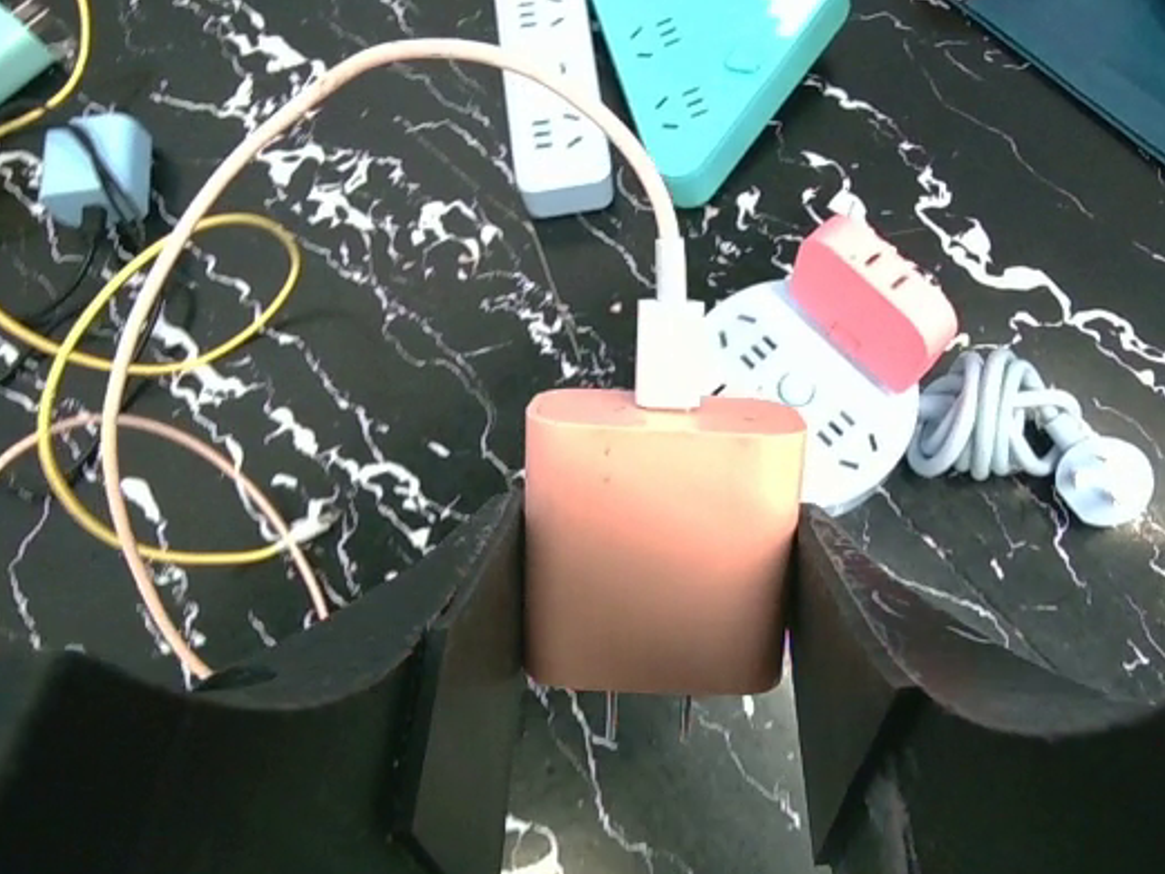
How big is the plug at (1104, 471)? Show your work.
True span ≈ 3.6 cm
Edges: (1104, 437), (1104, 526)
Span in the image = 526 − 437 = 89 px
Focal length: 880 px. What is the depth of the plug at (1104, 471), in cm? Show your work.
Distance from the camera = focal length × true span ÷ span in the image = 880 × 3.6 ÷ 89 = 35.6 cm
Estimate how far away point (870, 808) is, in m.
0.09
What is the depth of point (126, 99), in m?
0.45
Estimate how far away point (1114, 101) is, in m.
0.43
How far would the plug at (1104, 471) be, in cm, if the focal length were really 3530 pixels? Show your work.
Distance from the camera = focal length × true span ÷ span in the image = 3530 × 3.6 ÷ 89 = 142.8 cm
